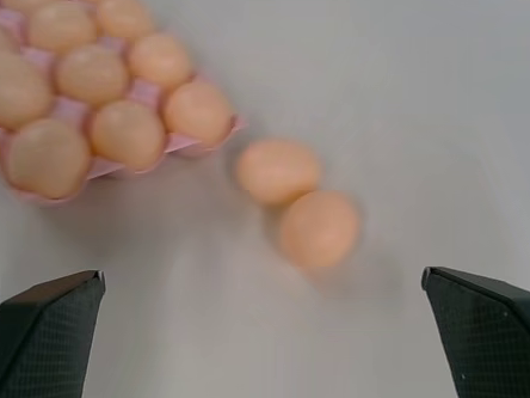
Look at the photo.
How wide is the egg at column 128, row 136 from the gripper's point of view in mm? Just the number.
39
